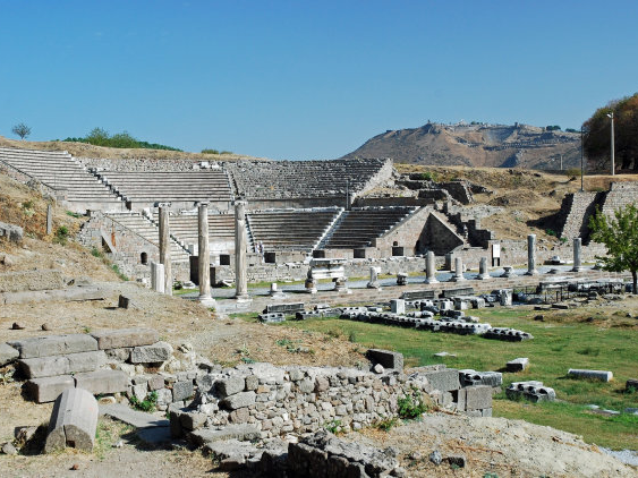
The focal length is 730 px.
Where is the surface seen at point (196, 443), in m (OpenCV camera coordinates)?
(-1.48, 2.47, 8.85)

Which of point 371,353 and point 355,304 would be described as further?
point 355,304

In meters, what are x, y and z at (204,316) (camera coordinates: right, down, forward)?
(-2.83, 1.92, 18.12)

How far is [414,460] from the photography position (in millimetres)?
8308

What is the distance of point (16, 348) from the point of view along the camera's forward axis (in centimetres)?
1136

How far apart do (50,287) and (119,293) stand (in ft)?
5.69

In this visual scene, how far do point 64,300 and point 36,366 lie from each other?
663cm

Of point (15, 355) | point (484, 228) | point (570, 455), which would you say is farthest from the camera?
point (484, 228)

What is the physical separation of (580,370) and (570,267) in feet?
84.9

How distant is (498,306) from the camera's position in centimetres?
2788

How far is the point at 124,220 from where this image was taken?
40.6 meters

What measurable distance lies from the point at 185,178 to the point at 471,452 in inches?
1842

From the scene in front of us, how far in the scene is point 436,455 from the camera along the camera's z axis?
8.23 m

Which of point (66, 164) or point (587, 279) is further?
point (66, 164)

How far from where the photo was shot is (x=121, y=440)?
9314 mm

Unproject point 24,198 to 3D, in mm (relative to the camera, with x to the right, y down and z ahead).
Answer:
(-14745, -2014, 36682)

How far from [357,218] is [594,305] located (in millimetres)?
21670

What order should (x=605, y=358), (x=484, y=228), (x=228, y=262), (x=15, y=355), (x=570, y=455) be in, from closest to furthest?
(x=570, y=455)
(x=15, y=355)
(x=605, y=358)
(x=228, y=262)
(x=484, y=228)

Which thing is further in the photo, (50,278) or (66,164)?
(66,164)

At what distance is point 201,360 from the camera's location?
43.8 feet

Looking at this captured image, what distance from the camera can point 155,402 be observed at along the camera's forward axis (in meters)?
11.3

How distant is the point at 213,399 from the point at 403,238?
3474 cm

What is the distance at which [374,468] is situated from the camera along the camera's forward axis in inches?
284
